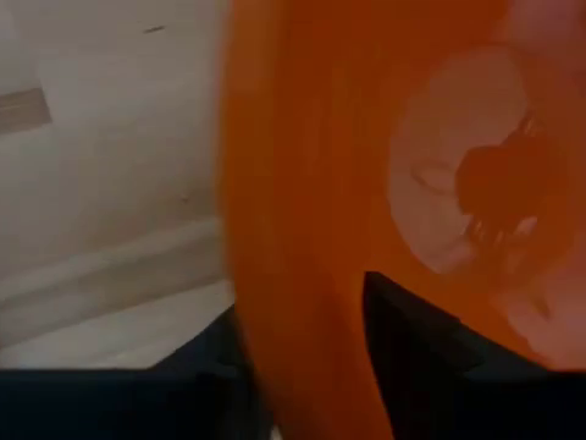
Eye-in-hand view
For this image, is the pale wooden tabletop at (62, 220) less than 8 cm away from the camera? No
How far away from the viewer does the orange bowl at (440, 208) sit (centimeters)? 14.6 cm
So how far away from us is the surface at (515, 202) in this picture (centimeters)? 15.5 cm
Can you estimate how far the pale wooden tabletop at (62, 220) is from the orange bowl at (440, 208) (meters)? 0.136 m
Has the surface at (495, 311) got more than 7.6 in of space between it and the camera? No
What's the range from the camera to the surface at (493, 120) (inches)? 6.0 in
